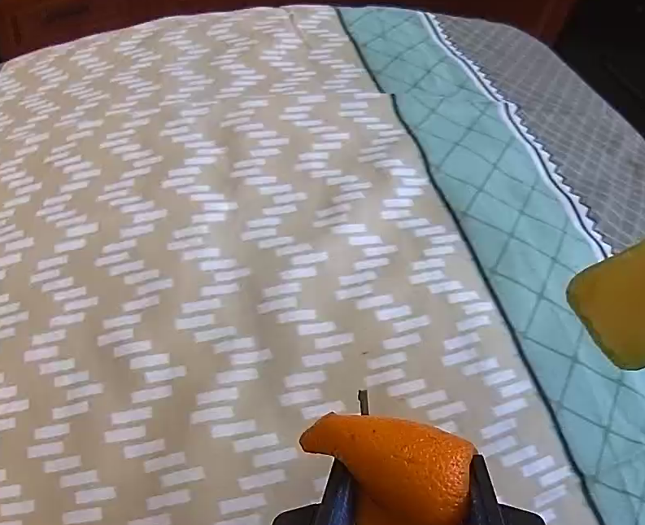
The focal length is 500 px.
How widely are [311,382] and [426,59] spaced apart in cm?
27.6

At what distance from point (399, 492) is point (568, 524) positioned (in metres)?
0.112

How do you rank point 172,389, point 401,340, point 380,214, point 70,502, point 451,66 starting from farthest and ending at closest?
point 451,66, point 380,214, point 401,340, point 172,389, point 70,502

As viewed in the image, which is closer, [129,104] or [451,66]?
[129,104]

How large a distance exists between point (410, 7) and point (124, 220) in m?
1.394

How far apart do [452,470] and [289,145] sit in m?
0.213

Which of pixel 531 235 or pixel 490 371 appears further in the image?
pixel 531 235

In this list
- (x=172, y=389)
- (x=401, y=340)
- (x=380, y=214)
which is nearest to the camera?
(x=172, y=389)

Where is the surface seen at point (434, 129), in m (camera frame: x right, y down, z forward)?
(0.067, -0.084, 0.300)

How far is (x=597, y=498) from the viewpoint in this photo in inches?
6.50

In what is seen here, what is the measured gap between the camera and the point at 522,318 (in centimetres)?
22.0

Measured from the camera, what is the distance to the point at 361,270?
0.745ft

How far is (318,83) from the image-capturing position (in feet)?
1.055

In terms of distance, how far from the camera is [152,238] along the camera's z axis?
0.226 m

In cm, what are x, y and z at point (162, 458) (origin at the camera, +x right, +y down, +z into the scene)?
(-6.0, 6.8, 16.6)

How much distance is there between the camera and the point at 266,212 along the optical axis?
0.245 meters

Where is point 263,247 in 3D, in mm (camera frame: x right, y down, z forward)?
(-27, -7, 230)

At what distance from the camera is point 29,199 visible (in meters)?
0.238

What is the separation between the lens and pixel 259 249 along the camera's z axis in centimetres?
22.9

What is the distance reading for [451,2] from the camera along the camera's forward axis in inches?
50.90

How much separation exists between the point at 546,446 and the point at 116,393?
0.176 meters

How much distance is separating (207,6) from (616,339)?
4.359ft

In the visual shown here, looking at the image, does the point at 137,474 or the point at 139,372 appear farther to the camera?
the point at 139,372
